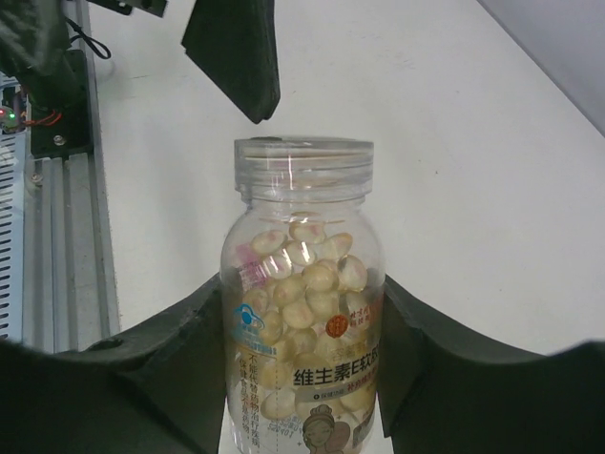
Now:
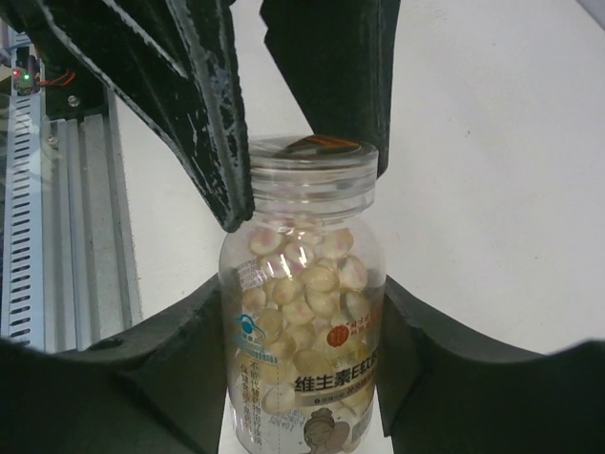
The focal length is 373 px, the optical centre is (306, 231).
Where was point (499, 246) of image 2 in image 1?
[466, 280]
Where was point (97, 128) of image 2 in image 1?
[82, 166]
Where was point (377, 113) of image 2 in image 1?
moved
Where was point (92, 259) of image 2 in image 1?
[73, 296]
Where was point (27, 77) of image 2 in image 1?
[12, 116]
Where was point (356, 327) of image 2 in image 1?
moved
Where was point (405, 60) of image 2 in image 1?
[377, 105]
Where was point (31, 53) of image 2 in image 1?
[17, 92]
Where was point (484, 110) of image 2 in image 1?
[450, 152]
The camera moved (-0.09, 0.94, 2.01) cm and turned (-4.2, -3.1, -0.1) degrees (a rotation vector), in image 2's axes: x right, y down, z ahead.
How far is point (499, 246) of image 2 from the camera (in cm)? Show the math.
Same point in image 1: (466, 280)
Lens distortion: small
With the camera's turn undone = (466, 280) rotated by (4.2, 3.1, 0.1) degrees = (489, 254)
Shift in x = 489 − 499 = -10 px
Pixels from centre = 489 − 306 = 183 px
Depth = (focal length × move right − pixels from centre × move ahead) ÷ shift = (373 × (-0.09) − 183 × 2.01) ÷ (-10) = (-33.57 − 367.83) ÷ (-10) = -401.4 ÷ (-10) = 40.1 cm
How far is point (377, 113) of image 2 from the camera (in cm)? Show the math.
Same point in image 1: it moved, so can't triangulate
Depth ≈ 10.5 cm
